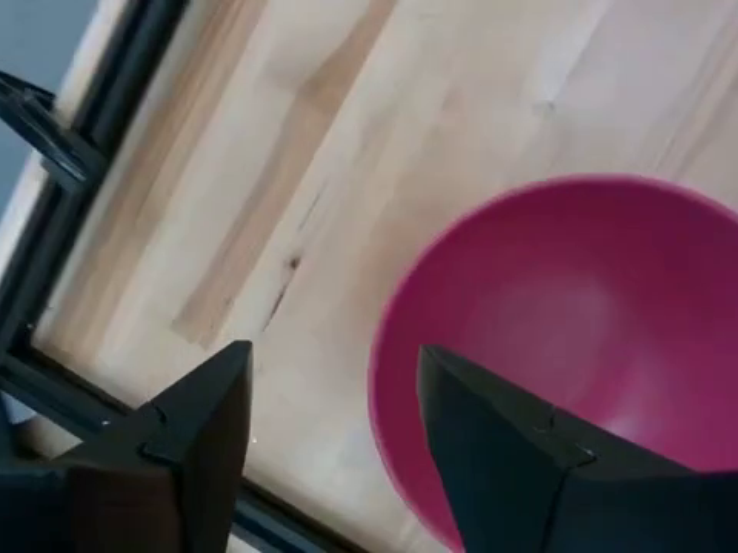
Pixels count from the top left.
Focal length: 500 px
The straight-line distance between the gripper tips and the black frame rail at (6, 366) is 0.234 m.
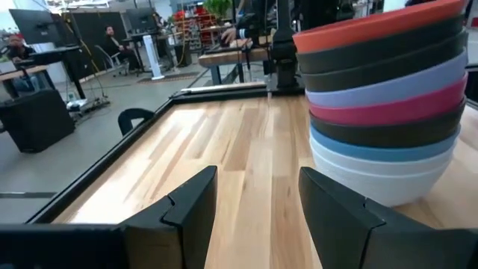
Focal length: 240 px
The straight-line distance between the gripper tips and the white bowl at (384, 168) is 0.161 m.
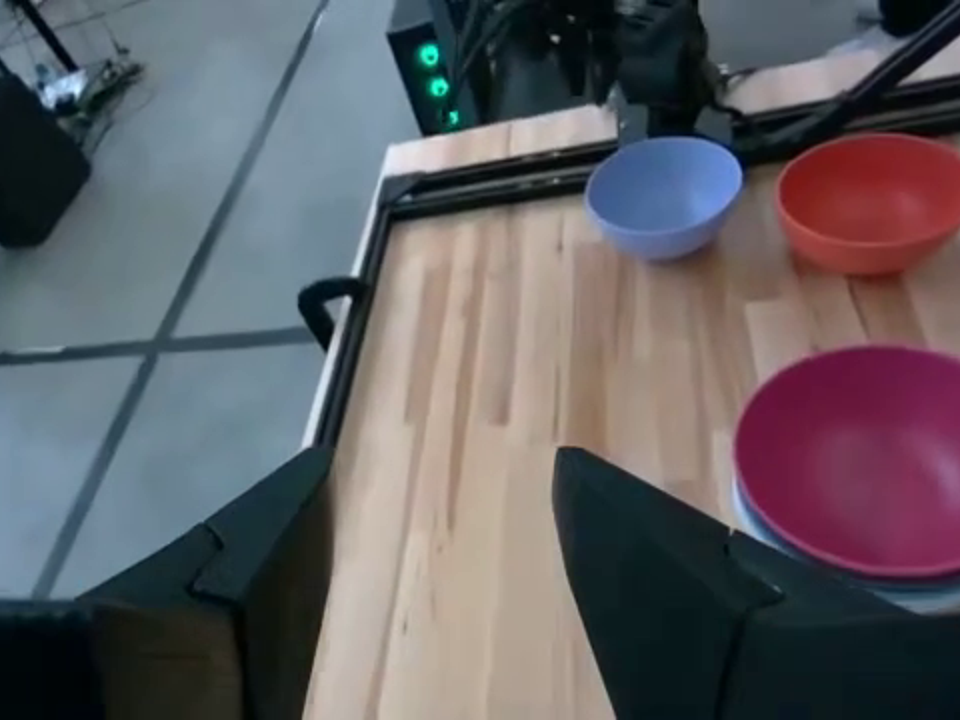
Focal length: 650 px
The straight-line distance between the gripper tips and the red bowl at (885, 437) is 0.448 m.
